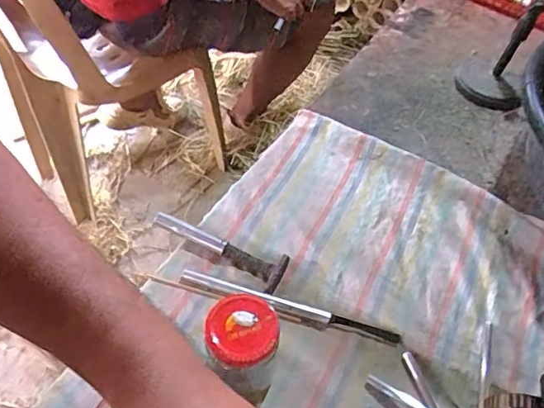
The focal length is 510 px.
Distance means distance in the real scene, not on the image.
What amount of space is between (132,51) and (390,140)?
652 mm

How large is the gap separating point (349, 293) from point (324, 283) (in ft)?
0.097

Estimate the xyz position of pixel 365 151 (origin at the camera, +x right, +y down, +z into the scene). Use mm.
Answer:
(128, -72, 698)

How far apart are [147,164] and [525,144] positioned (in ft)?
3.261

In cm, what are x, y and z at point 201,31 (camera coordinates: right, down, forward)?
(-14.5, -35.5, 104.7)

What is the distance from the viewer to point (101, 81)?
38.00 inches

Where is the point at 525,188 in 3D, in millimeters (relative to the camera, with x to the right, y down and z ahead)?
(350, -21, 703)

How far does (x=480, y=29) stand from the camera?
2.976ft

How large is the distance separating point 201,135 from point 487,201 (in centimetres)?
96.1

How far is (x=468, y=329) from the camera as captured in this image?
54.8 centimetres

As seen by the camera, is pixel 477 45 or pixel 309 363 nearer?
pixel 309 363

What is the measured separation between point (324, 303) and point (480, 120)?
389 mm

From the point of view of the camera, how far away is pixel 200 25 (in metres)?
1.030

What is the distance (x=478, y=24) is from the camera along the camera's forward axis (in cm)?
91.5

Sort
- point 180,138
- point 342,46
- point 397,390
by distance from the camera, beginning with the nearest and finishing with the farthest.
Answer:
point 397,390 < point 180,138 < point 342,46

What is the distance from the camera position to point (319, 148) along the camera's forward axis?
71.5cm

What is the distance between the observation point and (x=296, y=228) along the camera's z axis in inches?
24.65

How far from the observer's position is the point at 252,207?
647mm

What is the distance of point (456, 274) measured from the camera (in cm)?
59.0

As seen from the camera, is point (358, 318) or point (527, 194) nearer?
point (358, 318)

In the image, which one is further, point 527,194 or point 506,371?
point 527,194

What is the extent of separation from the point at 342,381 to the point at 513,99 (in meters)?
0.494

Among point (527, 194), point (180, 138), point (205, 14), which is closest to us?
point (527, 194)
